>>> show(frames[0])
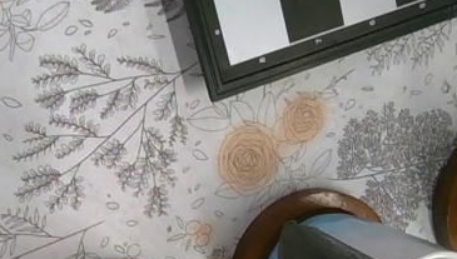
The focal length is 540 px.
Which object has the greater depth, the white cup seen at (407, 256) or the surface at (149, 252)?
The farther one is the surface at (149, 252).
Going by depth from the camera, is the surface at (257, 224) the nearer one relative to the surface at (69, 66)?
No
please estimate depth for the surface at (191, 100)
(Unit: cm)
The camera is 29.9cm from the surface at (191, 100).
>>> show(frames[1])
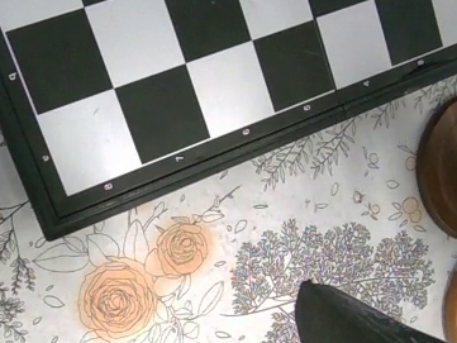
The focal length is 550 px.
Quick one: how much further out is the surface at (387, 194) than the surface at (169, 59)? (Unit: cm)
The surface at (387, 194) sits 7.7cm further back.
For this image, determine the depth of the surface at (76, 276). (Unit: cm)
Close to 24.7cm.
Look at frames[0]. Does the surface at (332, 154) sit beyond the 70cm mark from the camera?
No
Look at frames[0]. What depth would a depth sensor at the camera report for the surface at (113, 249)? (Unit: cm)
It's roughly 28.7cm from the lens.
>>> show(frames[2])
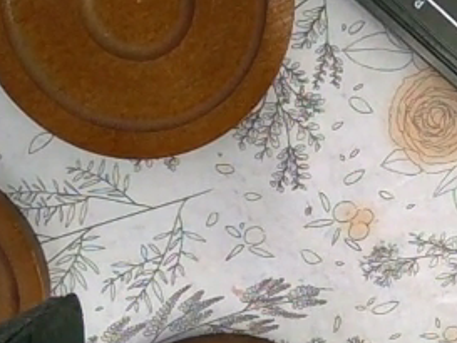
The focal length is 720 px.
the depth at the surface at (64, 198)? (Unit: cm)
Its depth is about 28.1cm.
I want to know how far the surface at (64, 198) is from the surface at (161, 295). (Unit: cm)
Roughly 5.4cm.
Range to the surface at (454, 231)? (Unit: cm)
Depth: 28.3cm.
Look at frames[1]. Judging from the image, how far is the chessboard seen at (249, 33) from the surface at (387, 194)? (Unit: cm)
roughly 12.6cm
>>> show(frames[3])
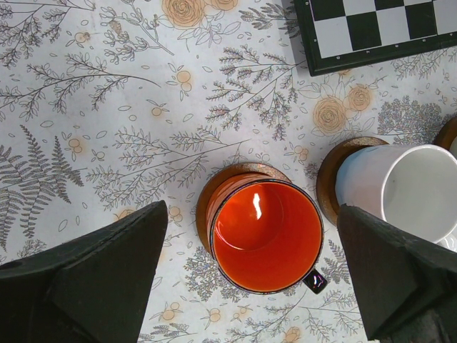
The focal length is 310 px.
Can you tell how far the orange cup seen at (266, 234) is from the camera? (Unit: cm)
The camera is 30.8cm from the orange cup seen at (266, 234).
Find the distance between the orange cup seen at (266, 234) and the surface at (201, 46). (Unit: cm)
Estimated: 19.5cm.
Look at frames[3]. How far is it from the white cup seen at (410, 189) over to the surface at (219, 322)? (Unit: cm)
The distance is about 24.6cm.
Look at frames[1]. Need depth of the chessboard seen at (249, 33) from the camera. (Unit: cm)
Maybe 26.4cm.
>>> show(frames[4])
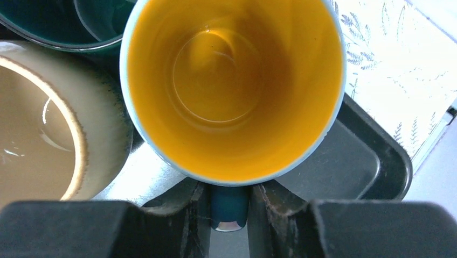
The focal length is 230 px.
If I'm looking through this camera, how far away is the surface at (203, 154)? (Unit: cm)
The surface at (203, 154) sits about 11.0cm away.
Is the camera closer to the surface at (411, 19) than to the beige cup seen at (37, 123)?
No
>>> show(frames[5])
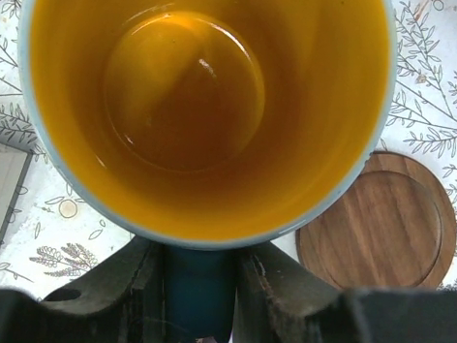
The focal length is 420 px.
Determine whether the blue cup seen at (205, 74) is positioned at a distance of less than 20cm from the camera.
Yes
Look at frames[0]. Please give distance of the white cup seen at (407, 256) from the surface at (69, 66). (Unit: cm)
They're about 18.4cm apart.
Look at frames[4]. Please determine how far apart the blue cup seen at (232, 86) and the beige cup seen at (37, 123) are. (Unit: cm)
About 13.9cm.
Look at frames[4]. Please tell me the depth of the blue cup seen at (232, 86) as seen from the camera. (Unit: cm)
Roughly 15.0cm.
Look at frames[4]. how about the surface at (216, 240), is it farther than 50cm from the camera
No
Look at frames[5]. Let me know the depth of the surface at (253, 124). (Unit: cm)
It's about 14.8cm away.
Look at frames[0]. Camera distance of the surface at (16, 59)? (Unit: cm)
Estimated at 25.7cm.
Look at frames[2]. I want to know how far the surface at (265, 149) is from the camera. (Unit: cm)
It's about 27.6cm away.
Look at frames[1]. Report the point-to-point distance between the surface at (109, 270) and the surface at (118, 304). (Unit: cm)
roughly 1.7cm
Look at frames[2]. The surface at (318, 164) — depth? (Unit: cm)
About 27.7cm from the camera.
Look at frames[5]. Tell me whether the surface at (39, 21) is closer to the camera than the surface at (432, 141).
Yes
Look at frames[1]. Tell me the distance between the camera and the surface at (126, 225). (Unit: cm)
Looks like 25.8cm.
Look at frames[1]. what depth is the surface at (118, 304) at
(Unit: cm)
Its depth is about 25.5cm.
